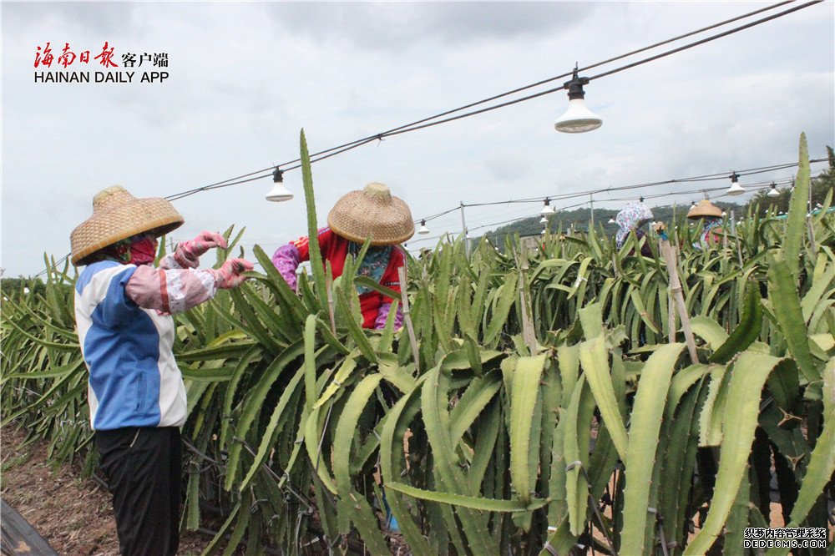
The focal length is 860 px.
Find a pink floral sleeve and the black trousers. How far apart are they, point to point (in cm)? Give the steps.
Pink floral sleeve: at (170, 288), depth ≈ 318.6 cm
Black trousers: at (144, 487), depth ≈ 342.4 cm
Gap across the image ≈ 81.0 cm
Depth gap = 342.4 - 318.6 = 23.8 cm
Distance = sqrt(gap across the image^2 + depth gap^2) = sqrt(81.0^2 + 23.8^2) = 84.4 cm
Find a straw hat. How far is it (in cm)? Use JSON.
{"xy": [120, 221], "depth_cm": 340.6}
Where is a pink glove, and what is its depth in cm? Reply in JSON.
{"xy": [197, 248], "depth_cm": 368.3}
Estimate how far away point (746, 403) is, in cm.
212.8
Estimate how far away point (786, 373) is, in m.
2.164
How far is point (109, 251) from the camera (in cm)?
343.2
